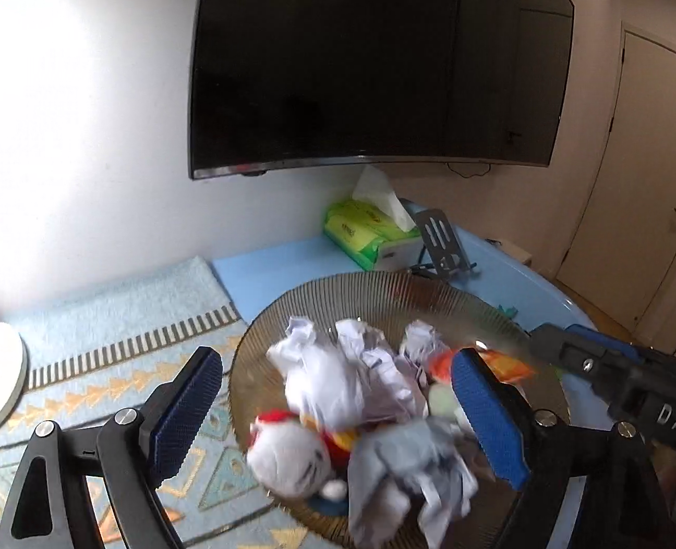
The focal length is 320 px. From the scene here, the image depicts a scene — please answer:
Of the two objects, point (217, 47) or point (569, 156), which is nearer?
point (217, 47)

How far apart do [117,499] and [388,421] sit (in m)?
0.182

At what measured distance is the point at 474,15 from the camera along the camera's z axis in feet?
1.013

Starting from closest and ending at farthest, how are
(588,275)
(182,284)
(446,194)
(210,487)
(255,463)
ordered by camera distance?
(255,463) < (210,487) < (182,284) < (446,194) < (588,275)

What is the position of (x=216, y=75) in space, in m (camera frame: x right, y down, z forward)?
(-0.095, -0.155, 0.202)

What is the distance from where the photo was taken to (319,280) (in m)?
0.289

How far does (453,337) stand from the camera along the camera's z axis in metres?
0.301

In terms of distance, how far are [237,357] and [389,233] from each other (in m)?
0.283

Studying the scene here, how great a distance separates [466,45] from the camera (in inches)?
13.08

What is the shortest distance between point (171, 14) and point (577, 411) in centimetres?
61.5

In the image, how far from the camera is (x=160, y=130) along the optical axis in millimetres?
283

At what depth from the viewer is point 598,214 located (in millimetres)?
1634

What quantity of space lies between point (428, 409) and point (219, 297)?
257mm

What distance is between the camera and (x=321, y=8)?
0.212 meters

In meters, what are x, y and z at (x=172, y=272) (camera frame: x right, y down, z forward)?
(-0.208, -0.001, 0.367)

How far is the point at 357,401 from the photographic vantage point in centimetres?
17.0

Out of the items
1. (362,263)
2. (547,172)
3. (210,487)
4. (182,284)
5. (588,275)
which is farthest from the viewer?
(588,275)

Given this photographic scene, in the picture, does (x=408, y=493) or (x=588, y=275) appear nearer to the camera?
(x=408, y=493)

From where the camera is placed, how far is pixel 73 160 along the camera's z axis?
233 mm

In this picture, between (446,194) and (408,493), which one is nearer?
(408,493)

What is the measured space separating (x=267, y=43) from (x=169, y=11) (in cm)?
13.5

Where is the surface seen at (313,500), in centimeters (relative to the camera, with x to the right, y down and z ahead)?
(-1.3, 12.5, 14.5)

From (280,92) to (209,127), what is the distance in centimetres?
6.9
